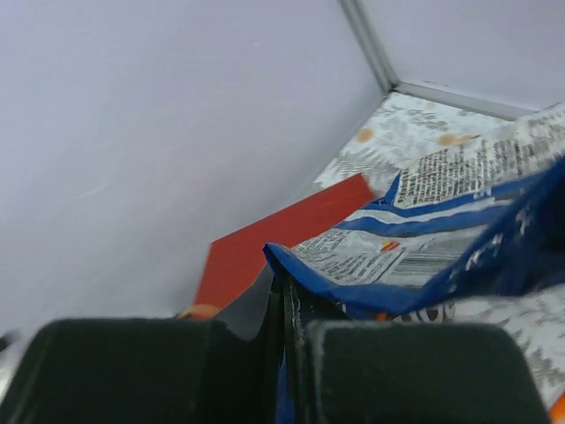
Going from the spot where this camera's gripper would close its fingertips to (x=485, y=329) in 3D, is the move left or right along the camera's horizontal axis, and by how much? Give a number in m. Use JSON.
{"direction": "right", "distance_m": 0.020}

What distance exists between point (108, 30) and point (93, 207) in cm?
28.2

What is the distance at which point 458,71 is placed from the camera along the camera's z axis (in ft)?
2.059

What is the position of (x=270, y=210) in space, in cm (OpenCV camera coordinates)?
(-3.5, -1.2, 80.1)

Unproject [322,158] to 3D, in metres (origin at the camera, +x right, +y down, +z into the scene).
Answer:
(0.087, -0.134, 0.811)

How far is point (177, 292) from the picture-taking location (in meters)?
0.769

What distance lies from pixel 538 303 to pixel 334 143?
1.686 feet

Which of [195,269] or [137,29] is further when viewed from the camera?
[195,269]

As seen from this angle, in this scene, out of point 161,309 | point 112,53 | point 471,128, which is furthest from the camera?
point 161,309

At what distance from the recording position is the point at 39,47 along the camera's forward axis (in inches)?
18.14

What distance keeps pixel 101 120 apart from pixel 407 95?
59.2 centimetres

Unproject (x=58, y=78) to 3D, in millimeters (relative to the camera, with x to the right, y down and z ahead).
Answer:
(-323, -196, 486)

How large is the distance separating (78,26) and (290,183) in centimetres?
47.7

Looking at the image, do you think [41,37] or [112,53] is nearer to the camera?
[41,37]

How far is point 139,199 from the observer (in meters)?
0.629

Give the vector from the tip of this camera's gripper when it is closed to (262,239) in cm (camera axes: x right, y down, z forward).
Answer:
(-3.8, 2.2, 43.4)

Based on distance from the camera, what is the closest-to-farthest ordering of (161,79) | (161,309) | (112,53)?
(112,53), (161,79), (161,309)

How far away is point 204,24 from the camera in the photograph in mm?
553

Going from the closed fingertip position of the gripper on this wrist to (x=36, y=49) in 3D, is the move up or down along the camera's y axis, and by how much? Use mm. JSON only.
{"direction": "up", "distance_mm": 242}

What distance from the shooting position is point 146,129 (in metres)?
0.581

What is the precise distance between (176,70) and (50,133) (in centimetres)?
21.4

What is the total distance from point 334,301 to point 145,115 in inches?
22.38

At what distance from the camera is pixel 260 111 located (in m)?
0.675

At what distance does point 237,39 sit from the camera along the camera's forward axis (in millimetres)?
591

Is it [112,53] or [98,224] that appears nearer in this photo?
[112,53]

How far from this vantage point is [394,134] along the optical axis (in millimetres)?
697

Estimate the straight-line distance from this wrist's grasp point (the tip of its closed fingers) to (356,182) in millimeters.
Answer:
422
